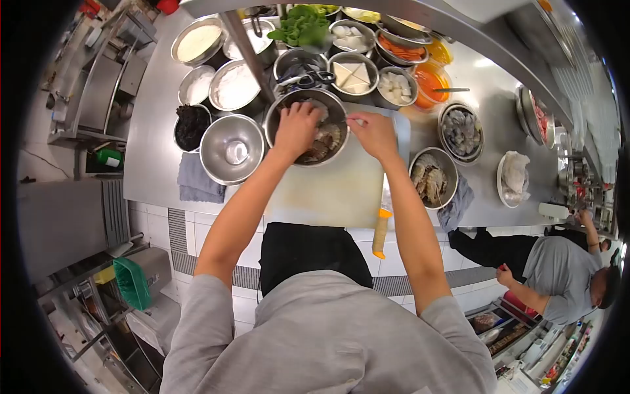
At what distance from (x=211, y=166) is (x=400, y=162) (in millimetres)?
414

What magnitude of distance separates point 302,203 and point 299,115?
21.8 centimetres

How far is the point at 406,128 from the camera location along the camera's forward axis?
0.54m

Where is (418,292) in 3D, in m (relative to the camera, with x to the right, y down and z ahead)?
(0.174, 0.184, 0.311)

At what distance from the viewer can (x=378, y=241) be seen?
0.53m

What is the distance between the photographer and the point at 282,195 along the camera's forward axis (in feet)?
1.70

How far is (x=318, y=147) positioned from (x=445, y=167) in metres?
0.40

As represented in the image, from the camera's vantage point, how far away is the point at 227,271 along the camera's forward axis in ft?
0.97

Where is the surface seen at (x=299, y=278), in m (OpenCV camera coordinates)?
(-0.056, 0.194, 0.428)

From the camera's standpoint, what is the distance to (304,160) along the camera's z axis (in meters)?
0.48

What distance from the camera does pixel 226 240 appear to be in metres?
0.29

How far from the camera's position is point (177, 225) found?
1.28 m

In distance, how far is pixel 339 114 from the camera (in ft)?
1.63

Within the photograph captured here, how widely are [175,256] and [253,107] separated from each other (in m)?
1.50

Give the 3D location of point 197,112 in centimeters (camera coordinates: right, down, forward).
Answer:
(-34.6, -21.9, 43.8)

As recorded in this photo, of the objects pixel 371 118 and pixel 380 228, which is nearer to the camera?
pixel 371 118

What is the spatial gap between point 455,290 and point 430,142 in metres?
1.77

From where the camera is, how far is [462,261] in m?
1.43

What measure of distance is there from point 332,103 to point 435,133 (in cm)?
34.5
